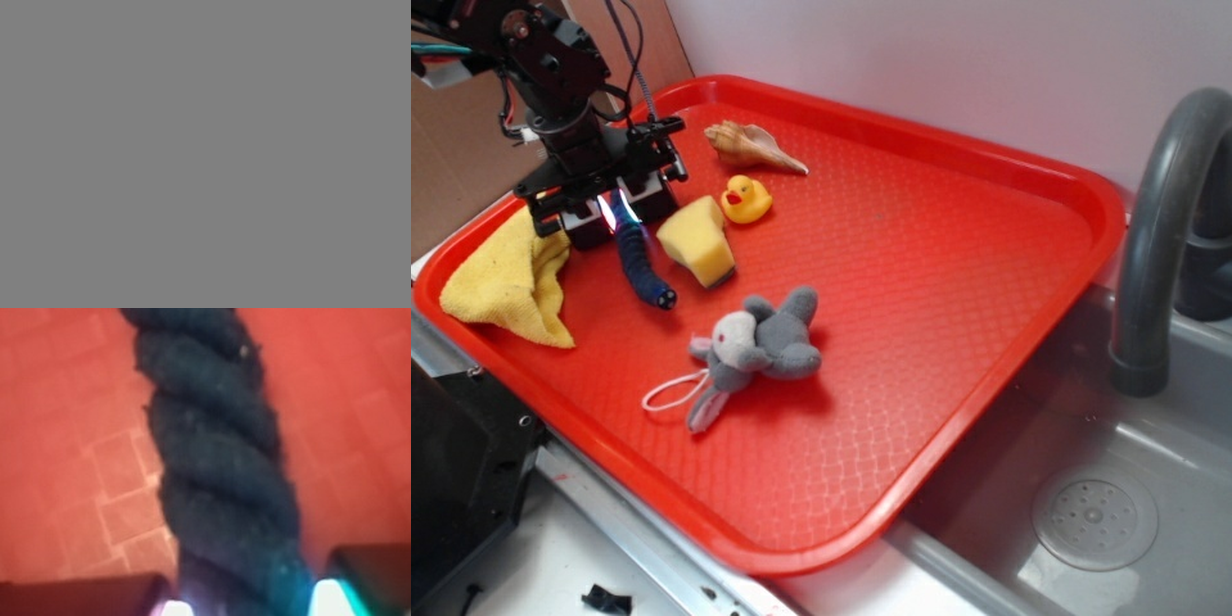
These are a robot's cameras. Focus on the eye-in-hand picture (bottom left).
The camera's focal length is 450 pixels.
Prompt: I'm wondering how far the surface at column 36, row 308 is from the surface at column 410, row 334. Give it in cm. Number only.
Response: 6.8

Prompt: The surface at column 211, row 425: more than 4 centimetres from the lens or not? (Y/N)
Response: Y.

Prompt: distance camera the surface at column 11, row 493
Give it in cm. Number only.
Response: 7.9

